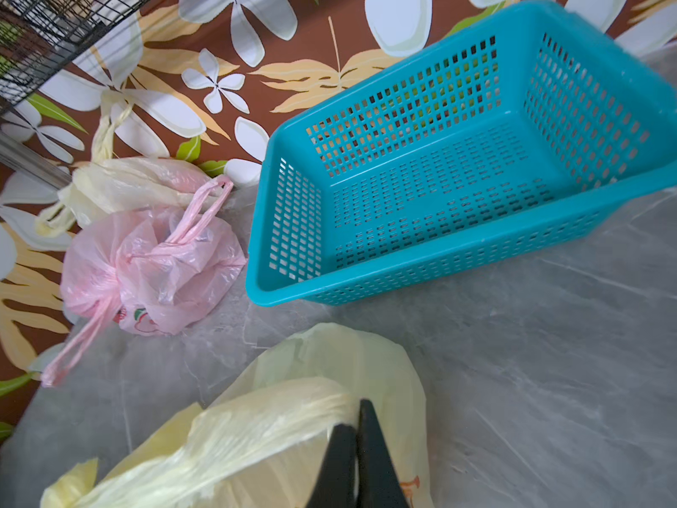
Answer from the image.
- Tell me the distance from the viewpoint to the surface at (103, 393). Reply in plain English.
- Maybe 18.4 inches.
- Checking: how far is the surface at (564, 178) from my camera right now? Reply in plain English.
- Its depth is about 11.2 inches.
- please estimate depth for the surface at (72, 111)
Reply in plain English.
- Its depth is about 20.7 inches.
